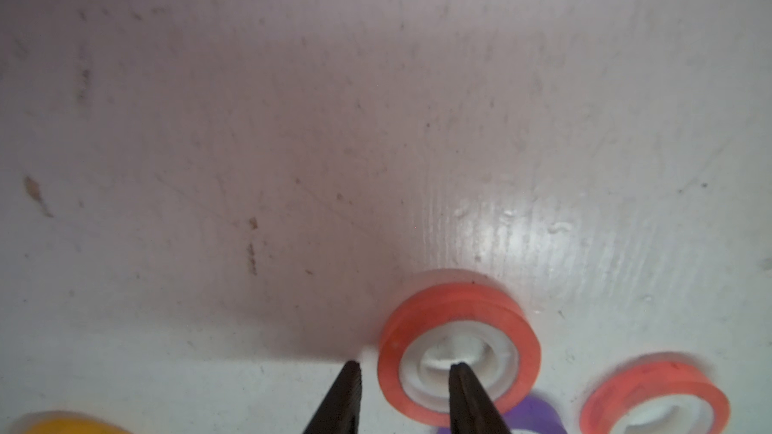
(1) To move the view from the orange tape roll seen at x=655, y=414 over to the purple roll seen at x=532, y=419, should the frame pan right or left?
Solution: left
(2) If the gripper pushed the orange tape roll seen at x=655, y=414 sideways away from itself, which way would the orange tape roll seen at x=655, y=414 slide, right or left, from the camera's view?
Solution: right
